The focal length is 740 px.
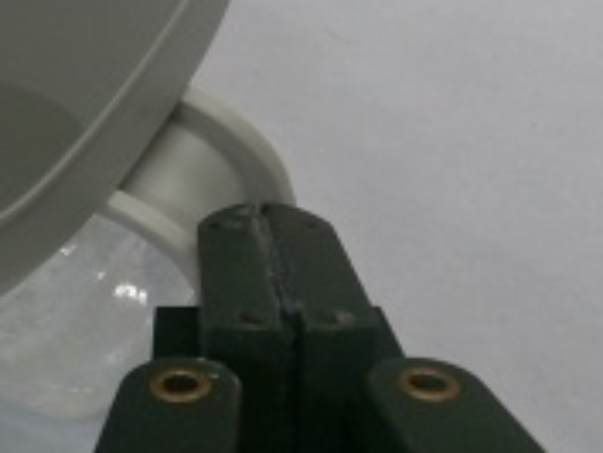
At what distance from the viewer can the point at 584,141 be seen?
0.667 ft

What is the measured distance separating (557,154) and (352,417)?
0.14 meters

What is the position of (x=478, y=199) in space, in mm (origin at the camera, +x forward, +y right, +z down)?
(197, 44, -7)

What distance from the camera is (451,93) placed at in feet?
0.70

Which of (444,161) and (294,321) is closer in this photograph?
(294,321)

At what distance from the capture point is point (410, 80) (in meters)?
0.22

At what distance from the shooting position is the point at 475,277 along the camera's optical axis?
0.611 ft

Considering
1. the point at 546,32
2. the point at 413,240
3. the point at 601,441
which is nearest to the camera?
the point at 601,441

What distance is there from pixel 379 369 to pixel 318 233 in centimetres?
2.9

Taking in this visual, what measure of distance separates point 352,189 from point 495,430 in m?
0.14

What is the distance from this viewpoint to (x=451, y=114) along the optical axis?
212mm

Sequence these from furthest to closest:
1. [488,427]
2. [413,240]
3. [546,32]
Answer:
[546,32] → [413,240] → [488,427]

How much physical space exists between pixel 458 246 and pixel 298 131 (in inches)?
2.20

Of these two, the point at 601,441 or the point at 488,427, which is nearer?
the point at 488,427

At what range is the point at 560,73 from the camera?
215 mm

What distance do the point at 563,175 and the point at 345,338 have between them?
0.447 feet

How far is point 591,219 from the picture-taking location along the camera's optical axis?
0.19m

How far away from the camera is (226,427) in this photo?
6.6cm

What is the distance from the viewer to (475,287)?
0.18 meters

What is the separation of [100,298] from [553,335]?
0.358ft

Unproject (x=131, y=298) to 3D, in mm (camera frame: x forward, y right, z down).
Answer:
(188, -44, 19)

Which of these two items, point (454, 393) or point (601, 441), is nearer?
point (454, 393)

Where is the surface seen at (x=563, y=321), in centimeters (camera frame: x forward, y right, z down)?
(17.9, 5.9, 2.2)
